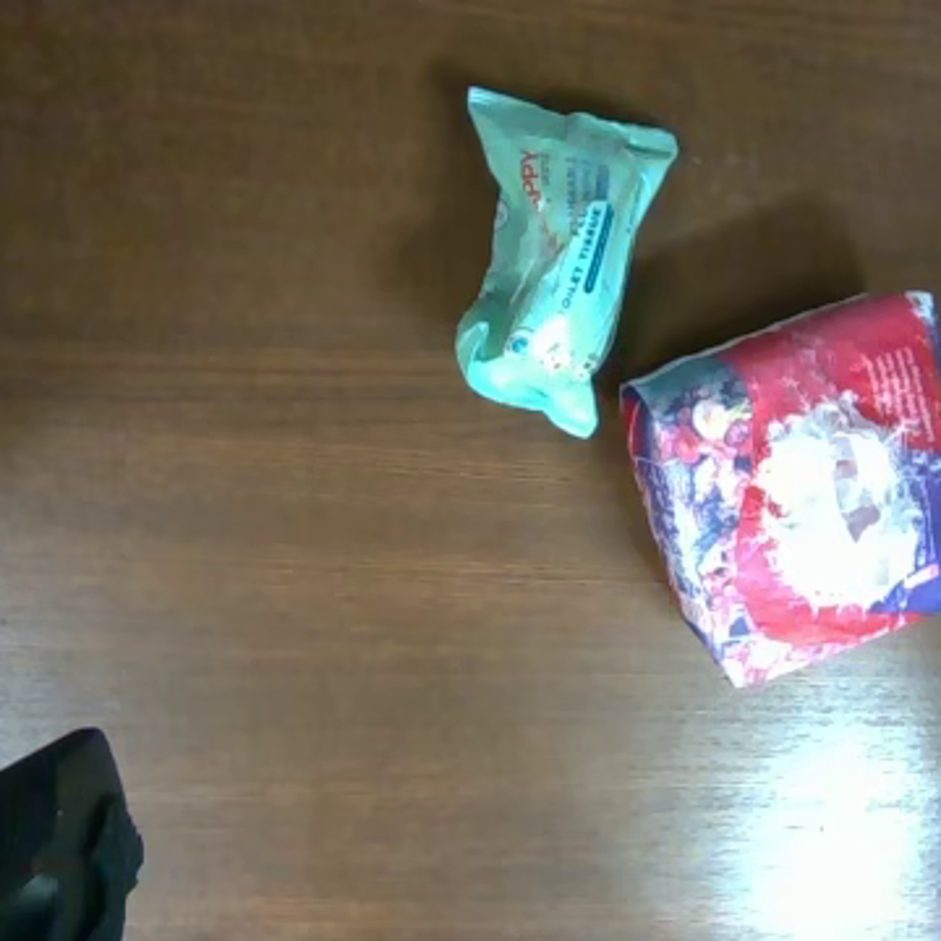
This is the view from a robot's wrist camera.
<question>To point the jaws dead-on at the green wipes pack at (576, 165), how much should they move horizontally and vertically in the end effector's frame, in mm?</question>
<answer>Right: 11 millimetres, up: 36 millimetres.</answer>
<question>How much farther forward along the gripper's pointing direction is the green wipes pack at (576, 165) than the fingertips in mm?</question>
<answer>Approx. 260 millimetres.</answer>
